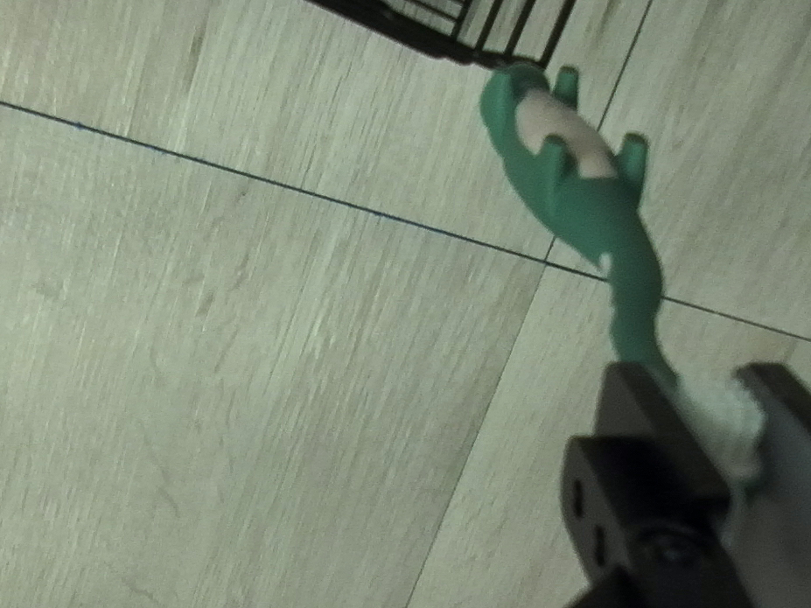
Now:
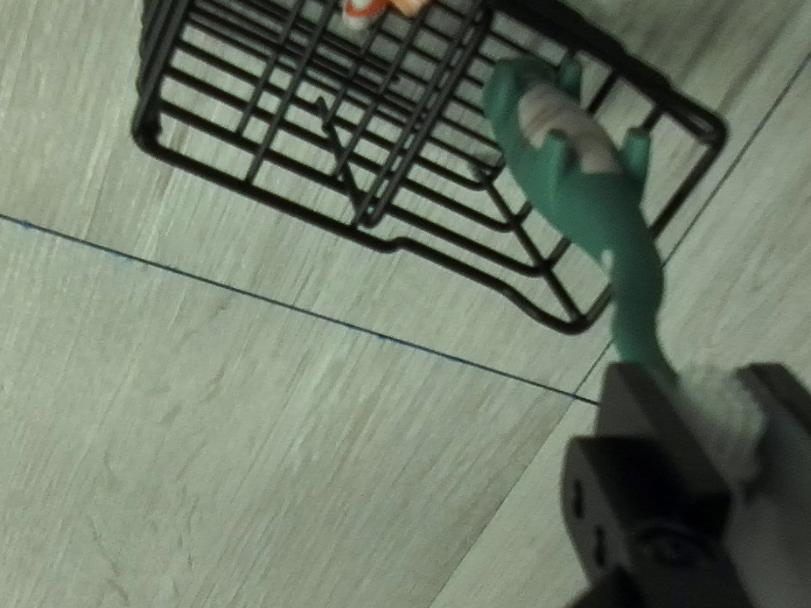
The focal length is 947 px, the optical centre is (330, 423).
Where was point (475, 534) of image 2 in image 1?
[481, 413]
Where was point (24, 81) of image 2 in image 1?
out of view
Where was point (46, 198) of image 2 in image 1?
[95, 99]
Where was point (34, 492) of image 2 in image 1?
[91, 394]
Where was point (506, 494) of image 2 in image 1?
[503, 368]
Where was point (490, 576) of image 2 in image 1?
[501, 460]
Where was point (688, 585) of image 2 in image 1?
on the gripper
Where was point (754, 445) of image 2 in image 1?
on the gripper
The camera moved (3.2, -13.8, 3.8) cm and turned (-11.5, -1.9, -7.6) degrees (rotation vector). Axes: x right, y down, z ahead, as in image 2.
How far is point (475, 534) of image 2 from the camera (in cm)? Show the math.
In image 1: (481, 413)
Lens distortion: small
Corrected for the turn = (481, 413) rotated by (11.5, 1.9, 7.6) degrees = (530, 243)
Parallax in y = 243 - 534 = -291 px
Pixels from centre = 243 - 423 = -180 px
Depth = (focal length * move down - pixels from centre * move ahead) / parallax = (947 * (-13.8) - (-180) * 3.8) / (-291) = (-13068.6 - (-684)) / (-291) = -12384.6 / (-291) = 42.6 cm
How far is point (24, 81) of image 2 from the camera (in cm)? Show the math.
In image 1: out of view, so can't triangulate
Estimated depth ~ 28.0 cm
